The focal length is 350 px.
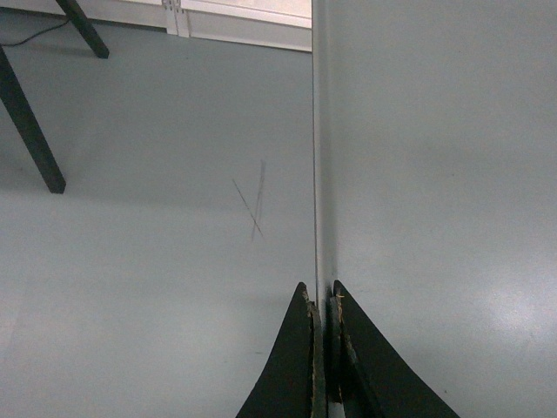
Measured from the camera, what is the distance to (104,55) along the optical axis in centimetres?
125.4

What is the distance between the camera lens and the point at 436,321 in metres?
0.105

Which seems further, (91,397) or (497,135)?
(91,397)

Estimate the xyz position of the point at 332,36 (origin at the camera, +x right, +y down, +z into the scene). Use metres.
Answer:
(0.020, -0.077, 0.150)

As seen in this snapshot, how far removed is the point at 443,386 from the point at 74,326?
96.8 centimetres

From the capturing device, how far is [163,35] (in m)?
1.343

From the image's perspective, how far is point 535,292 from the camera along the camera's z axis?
0.386ft

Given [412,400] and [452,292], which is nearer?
[412,400]

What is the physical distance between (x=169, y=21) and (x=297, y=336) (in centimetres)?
151.3

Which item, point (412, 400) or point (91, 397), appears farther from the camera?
point (91, 397)

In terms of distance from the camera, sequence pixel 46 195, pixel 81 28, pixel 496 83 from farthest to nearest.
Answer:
1. pixel 81 28
2. pixel 46 195
3. pixel 496 83

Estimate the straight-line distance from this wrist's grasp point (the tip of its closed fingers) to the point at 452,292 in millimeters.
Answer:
45

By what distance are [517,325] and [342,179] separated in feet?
0.246

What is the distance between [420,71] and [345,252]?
9.0 centimetres

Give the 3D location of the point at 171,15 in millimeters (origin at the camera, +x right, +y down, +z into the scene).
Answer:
(-429, -738, 1286)

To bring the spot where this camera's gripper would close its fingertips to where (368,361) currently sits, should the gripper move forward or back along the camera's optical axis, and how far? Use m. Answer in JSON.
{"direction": "back", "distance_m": 0.031}

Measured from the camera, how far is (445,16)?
0.164 meters

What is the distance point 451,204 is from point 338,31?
88mm

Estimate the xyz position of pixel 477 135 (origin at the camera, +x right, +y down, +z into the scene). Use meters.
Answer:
(0.074, -0.031, 0.136)

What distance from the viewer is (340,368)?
0.084m

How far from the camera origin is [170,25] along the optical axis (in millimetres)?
1324

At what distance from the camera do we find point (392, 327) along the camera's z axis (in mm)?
99

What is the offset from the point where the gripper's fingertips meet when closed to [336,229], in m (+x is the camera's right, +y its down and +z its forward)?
(0.009, -0.018, 0.025)

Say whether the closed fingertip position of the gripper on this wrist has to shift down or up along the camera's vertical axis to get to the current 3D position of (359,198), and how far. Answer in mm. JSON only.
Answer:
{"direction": "up", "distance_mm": 29}

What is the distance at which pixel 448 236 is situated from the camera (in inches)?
4.80

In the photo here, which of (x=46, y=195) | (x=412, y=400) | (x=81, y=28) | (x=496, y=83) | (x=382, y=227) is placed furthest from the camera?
(x=81, y=28)
